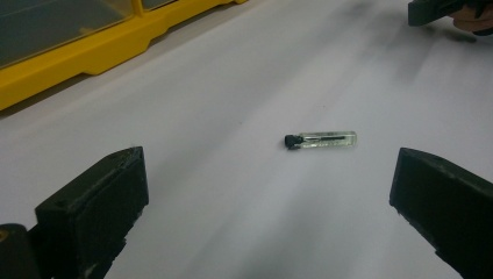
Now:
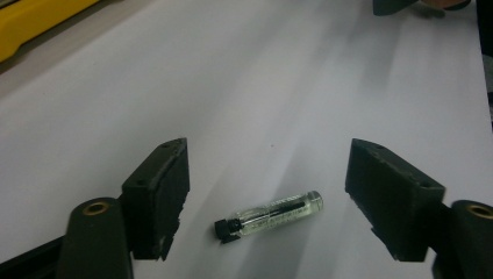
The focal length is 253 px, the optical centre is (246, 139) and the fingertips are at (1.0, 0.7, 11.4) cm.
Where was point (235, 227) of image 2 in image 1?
[298, 140]
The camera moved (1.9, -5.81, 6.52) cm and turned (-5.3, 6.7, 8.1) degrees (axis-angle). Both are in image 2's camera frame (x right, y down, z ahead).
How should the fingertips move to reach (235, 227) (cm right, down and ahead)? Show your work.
In image 1: (298, 140)
Lens distortion: small
With the camera's turn undone = (298, 140) rotated by (5.3, -6.7, -8.1) degrees = (266, 112)
Disparity in y = 112 - 227 = -115 px
Pixels from centre = 112 - 139 = -27 px
Depth = (focal length * move down - pixels from centre * move ahead) / disparity = (253 * (-5.81) - (-27) * 6.52) / (-115) = (-1469.93 - (-176.04)) / (-115) = -1293.89 / (-115) = 11.3 cm
Right of the camera = (x - centre x) * depth / focal length = (235 - 246) * 11.3 / 253 = -0.5 cm
Down from the camera = (y - centre y) * depth / focal length = (227 - 139) * 11.3 / 253 = 3.9 cm
Offset = (right, down, depth) - fingertips = (-0.5, 3.9, 11.3) - (1.0, 0.7, 11.4) = (-1.5, 3.2, -0.1) cm
Between the fingers? no
